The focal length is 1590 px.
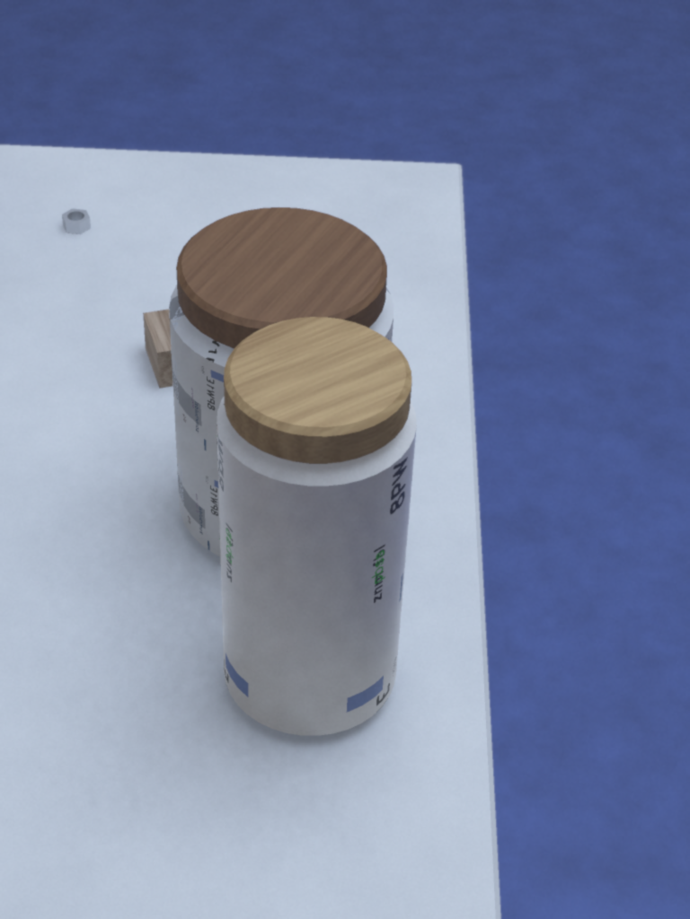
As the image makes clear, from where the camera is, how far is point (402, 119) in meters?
2.451

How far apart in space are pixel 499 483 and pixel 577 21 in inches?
47.02

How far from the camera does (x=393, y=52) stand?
2613 mm

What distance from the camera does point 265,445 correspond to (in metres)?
0.486

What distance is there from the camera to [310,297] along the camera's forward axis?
1.856 feet

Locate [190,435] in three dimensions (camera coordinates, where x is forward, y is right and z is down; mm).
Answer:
(605, -59, -9)

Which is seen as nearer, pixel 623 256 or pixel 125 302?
pixel 125 302

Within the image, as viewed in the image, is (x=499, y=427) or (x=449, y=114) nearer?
(x=499, y=427)

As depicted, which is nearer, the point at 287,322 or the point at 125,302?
the point at 287,322

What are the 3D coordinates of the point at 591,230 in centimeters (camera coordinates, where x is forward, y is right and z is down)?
(223.9, 34.8, -32.4)

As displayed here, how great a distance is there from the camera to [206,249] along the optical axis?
0.586 m

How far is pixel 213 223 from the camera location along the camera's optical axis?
599 mm

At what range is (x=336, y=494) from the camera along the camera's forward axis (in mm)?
491

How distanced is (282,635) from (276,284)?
12.8 cm

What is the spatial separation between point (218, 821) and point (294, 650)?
66 mm

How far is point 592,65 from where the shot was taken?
8.531ft

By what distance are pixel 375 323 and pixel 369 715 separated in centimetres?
14.3

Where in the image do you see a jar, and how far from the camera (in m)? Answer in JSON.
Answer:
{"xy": [314, 521], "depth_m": 0.498}
